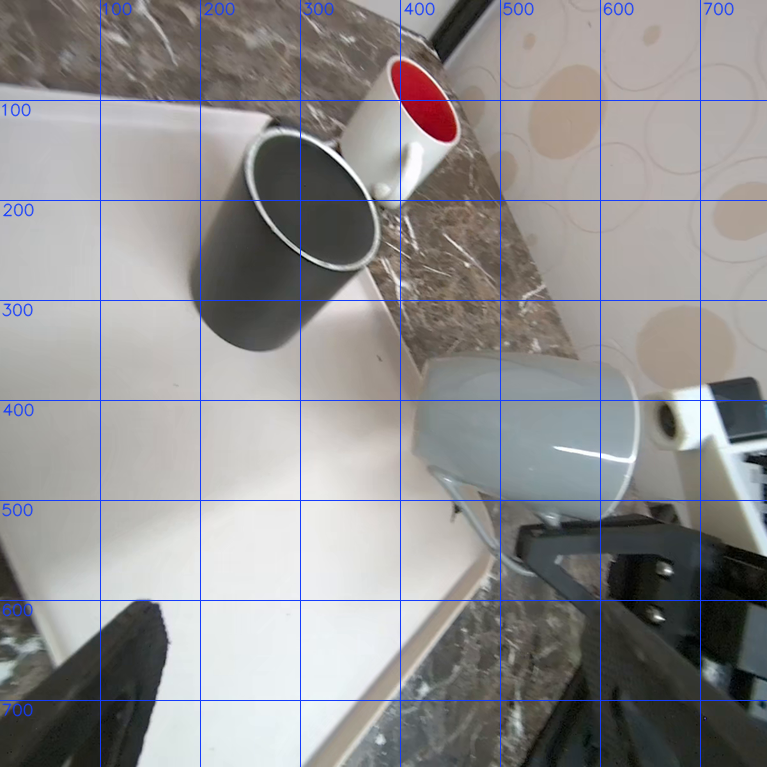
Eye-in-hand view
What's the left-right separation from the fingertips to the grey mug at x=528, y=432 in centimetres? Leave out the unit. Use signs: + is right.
7.7
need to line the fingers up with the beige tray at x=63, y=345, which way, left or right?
left
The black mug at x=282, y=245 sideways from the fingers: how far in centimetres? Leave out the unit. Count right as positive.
-3.9
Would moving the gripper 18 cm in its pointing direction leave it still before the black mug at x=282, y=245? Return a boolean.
False
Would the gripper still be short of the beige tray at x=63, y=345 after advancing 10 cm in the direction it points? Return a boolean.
True
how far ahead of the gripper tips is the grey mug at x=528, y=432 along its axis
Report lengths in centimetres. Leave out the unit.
11.2
